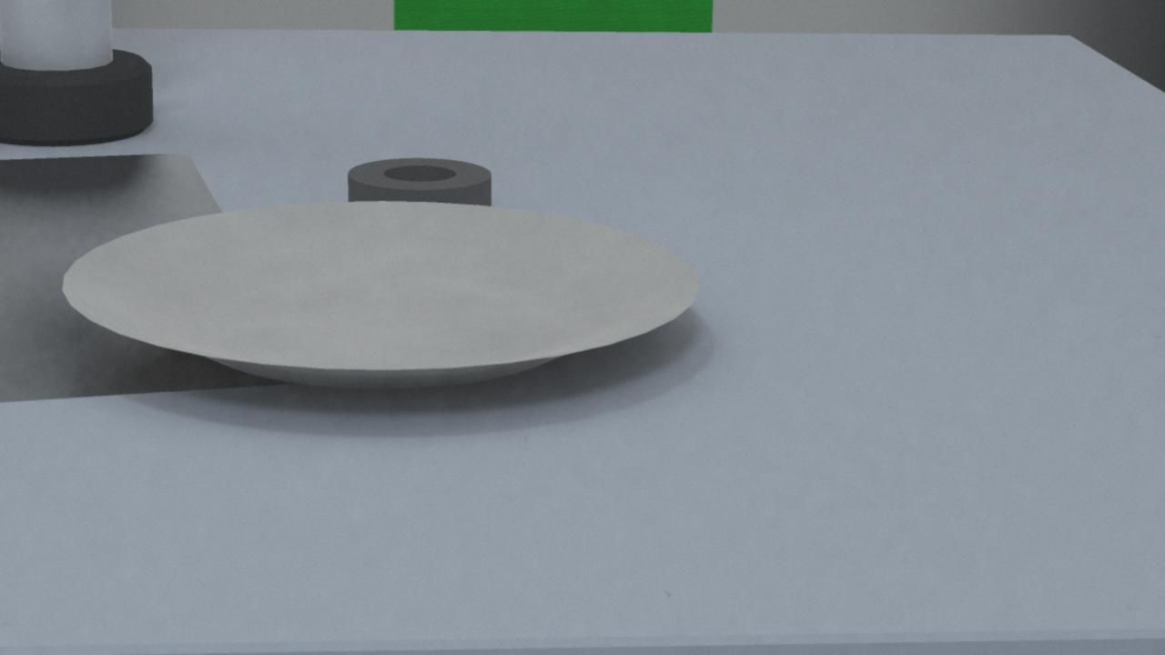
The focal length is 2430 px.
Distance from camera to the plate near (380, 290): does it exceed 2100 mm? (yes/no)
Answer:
no
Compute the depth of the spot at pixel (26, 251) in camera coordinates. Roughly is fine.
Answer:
1005 mm
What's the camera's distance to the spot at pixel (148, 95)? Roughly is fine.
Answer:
1230 mm
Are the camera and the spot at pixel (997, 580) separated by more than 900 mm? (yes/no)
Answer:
no
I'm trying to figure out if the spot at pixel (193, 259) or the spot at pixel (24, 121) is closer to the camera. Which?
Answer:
the spot at pixel (193, 259)
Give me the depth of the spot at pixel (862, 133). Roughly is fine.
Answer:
1273 mm
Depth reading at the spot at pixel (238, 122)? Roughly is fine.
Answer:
1265 mm
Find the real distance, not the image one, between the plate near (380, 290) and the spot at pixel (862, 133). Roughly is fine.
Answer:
408 mm
